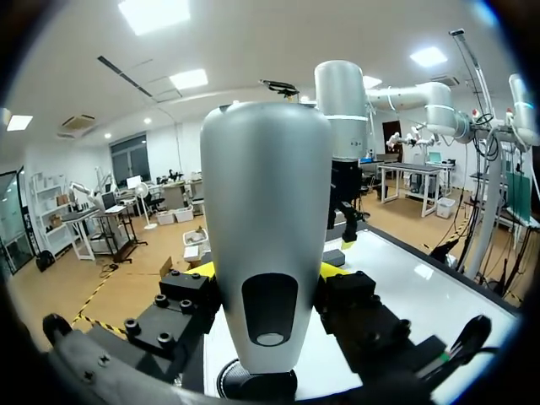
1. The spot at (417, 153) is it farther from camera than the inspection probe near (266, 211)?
yes
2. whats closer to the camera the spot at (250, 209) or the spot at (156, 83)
the spot at (250, 209)
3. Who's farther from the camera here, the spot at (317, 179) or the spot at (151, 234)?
the spot at (151, 234)
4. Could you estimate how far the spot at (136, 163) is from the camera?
4.46 m
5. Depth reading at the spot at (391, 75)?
2.41 m
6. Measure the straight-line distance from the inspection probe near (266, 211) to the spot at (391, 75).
4.28 m
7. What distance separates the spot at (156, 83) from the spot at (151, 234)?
2.73 m
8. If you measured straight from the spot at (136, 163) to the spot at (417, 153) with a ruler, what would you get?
8.75 m
